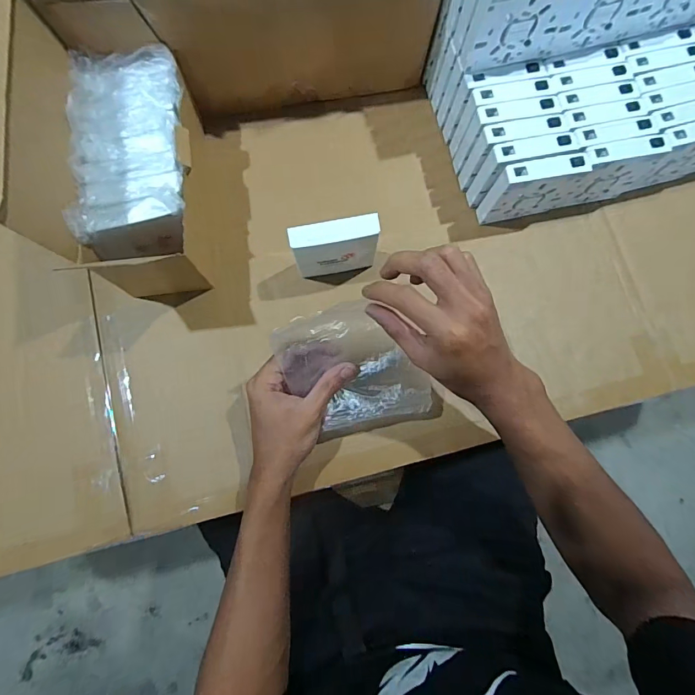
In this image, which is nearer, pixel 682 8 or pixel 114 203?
pixel 114 203

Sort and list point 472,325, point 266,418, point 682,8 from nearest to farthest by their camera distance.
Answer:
1. point 472,325
2. point 266,418
3. point 682,8

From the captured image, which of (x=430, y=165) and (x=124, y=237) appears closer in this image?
(x=124, y=237)

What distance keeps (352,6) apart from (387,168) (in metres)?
0.156

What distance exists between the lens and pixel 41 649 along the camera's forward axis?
3.298 ft

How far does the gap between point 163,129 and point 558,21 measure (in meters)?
0.381

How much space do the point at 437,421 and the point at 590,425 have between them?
95.7 cm

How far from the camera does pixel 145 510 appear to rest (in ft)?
1.371

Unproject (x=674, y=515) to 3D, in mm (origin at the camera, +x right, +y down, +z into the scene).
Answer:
(892, 457, 1118)

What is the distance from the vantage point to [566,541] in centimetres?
36.5

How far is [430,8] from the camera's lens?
0.404 m

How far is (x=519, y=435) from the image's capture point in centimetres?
34.1

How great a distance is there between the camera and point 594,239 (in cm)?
47.7

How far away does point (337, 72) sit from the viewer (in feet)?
1.481

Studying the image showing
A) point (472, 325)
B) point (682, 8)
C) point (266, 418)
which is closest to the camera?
point (472, 325)

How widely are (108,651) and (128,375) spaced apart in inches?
39.95

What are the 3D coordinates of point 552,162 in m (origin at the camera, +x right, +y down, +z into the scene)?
(0.200, -0.181, 0.401)

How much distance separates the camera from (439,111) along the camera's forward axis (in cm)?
48.8

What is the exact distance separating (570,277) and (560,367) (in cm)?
10.8

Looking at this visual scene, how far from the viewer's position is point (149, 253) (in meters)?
0.410

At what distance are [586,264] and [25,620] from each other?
4.701 feet

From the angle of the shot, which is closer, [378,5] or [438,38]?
[378,5]

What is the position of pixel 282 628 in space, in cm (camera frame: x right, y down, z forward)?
(-5.9, 25.8, 37.7)
